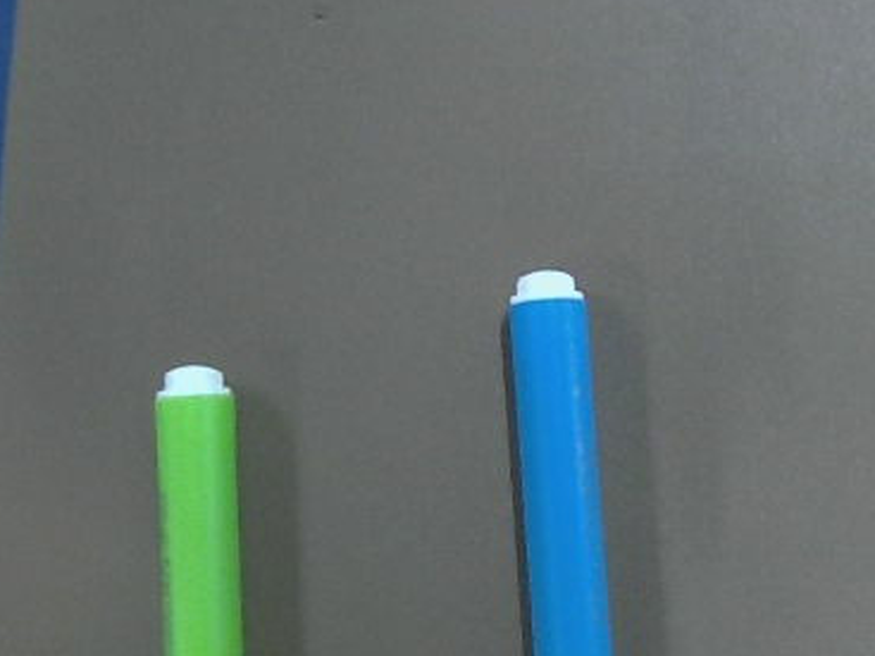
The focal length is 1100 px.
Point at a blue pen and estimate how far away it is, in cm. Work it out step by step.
Pixel: (559, 528)
Opposite edges: (523, 583), (609, 576)
Size in pixels = √((609 - 523)² + (583 - 576)²) = 86 px
Physical size ≈ 1.6 cm
Depth = focal length · physical size / size in pixels = 1100 · 1.6 / 86 = 20.5 cm
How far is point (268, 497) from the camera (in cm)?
22.4
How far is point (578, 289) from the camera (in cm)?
22.5
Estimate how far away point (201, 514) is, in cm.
20.7
